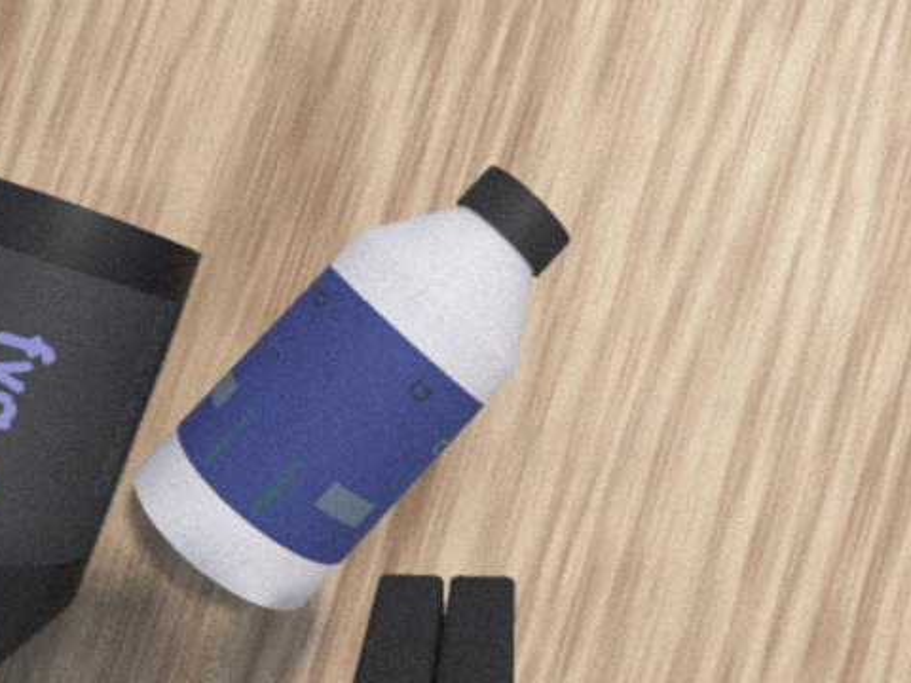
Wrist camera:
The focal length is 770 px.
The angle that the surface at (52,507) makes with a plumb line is 29°.
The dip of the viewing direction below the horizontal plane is 84°.
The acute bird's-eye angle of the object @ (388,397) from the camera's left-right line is 47°.
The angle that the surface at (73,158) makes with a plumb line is 90°.
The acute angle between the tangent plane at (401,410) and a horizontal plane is 32°.
